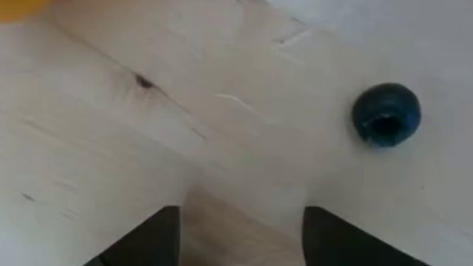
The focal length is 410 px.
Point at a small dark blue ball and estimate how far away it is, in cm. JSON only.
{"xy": [385, 113], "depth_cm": 9.7}
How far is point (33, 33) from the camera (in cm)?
11.0
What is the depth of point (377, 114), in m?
0.10
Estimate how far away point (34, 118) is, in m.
0.11
